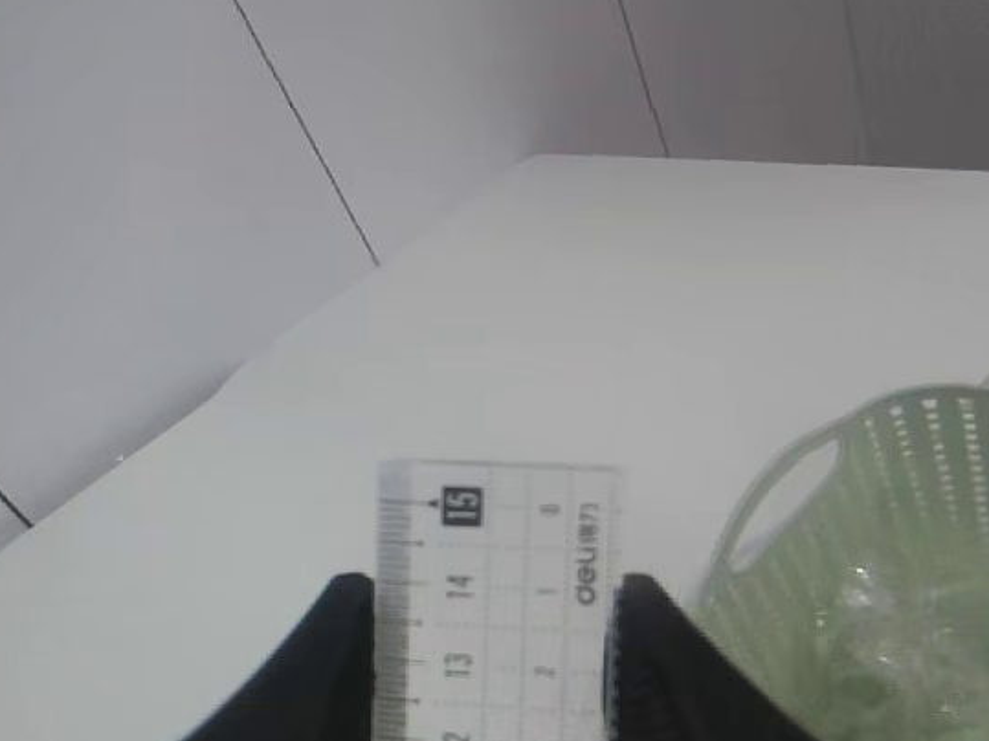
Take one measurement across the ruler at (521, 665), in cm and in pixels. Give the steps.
Physical size: about 2.8 cm
Edge pixels: (377, 665), (602, 665)
Size in pixels = 602 - 377 = 225 px
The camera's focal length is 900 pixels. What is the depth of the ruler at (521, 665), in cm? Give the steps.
Distance = focal length * physical size / size in pixels = 900 * 2.8 / 225 = 11.2 cm
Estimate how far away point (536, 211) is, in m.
0.863
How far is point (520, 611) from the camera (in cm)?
11.2
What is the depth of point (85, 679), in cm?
56.8
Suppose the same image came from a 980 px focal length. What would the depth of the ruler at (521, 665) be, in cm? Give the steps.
Distance = focal length * physical size / size in pixels = 980 * 2.8 / 225 = 12.2 cm
